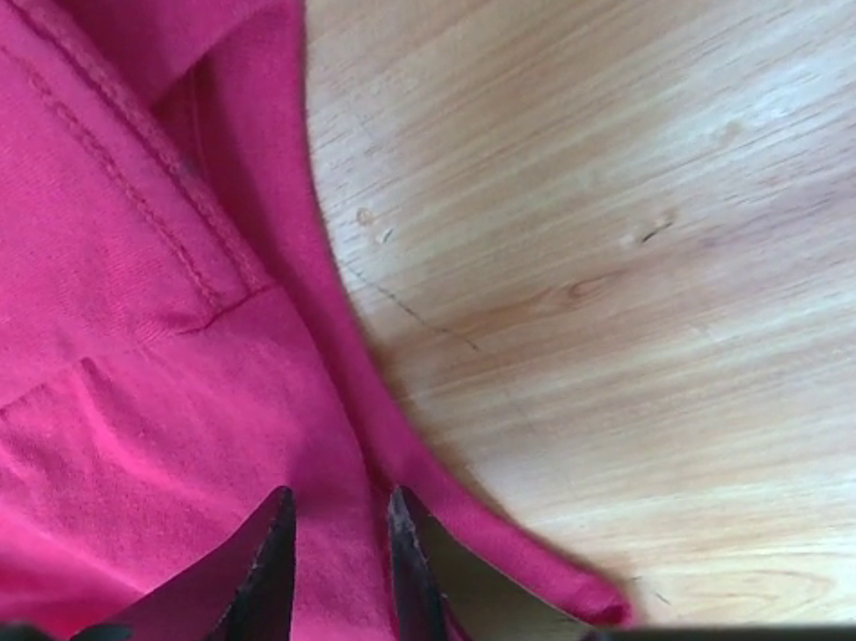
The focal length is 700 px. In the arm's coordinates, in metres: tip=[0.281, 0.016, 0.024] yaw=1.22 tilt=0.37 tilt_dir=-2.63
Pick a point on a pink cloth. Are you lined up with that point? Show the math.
Pink cloth: pixel (69, 334)
Where the gripper would land: (343, 505)
Offset right in the picture ≈ -0.057 m
Offset up in the picture ≈ 0.034 m
Picture right, in the arm's axes = (cos(yaw), sin(yaw)) = (cos(1.22), sin(1.22)) = (0.344, 0.939)
Picture up, in the arm's axes = (-sin(yaw), cos(yaw)) = (-0.939, 0.344)
Move = offset right * picture right + offset up * picture up = -0.057 * (0.344, 0.939) + 0.034 * (-0.939, 0.344) = (-0.052, -0.042) m
New position = tip + move = (0.281, 0.016) + (-0.052, -0.042) = (0.229, -0.026) m
Length of the move = sqrt((-0.052)^2 + (-0.042)^2) = 0.067 m
Lined up (within 0.02 m)? 0.067 >= 0.02, so no
